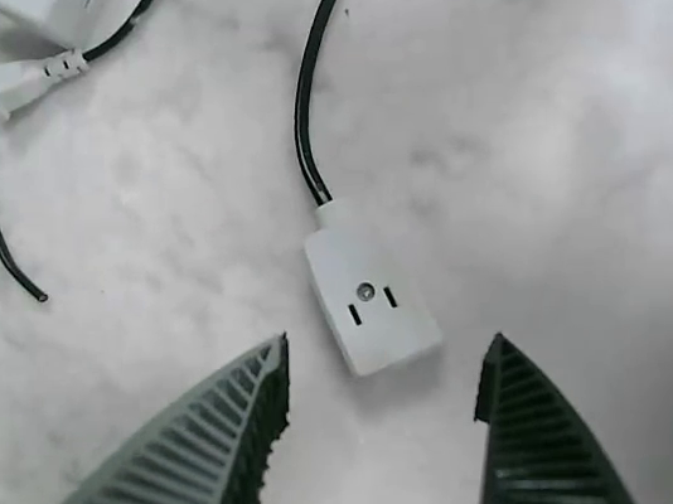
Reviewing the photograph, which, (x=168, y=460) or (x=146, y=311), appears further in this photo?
(x=146, y=311)

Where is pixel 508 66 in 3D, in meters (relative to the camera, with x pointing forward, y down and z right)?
(0.189, -0.061, 0.057)

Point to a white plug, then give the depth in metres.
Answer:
(33, 78), 0.206 metres

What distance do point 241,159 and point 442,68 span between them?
0.076 m

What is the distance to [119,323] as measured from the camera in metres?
0.209

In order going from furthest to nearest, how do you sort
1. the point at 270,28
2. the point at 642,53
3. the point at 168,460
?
the point at 270,28
the point at 642,53
the point at 168,460

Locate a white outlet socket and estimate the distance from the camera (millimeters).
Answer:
[371, 303], 184 millimeters

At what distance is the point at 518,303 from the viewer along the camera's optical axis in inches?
7.29

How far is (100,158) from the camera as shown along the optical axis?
213 mm

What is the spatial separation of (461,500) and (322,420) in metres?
0.051

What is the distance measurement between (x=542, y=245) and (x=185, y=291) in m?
0.123

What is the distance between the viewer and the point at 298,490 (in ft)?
0.639

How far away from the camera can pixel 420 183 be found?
19.2cm

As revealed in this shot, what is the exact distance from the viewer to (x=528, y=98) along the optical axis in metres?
0.188

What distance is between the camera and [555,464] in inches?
3.50

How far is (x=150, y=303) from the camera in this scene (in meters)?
0.207

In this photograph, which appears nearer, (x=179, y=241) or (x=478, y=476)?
(x=478, y=476)

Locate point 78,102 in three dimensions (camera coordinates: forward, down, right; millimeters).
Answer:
(216, -57, -98)

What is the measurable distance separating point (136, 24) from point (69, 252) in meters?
0.090
